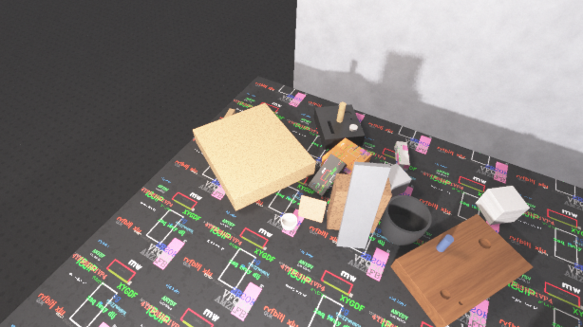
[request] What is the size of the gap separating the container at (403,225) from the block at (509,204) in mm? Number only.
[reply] 145
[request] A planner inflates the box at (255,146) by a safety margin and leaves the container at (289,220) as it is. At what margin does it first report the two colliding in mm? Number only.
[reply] 65
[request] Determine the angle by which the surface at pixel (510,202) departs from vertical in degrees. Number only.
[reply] 90
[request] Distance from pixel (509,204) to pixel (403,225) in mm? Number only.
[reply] 203
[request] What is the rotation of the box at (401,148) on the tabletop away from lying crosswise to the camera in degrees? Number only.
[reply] 82
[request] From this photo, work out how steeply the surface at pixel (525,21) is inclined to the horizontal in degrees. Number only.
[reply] 90
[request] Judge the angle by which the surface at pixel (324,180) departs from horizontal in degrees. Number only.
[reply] 35
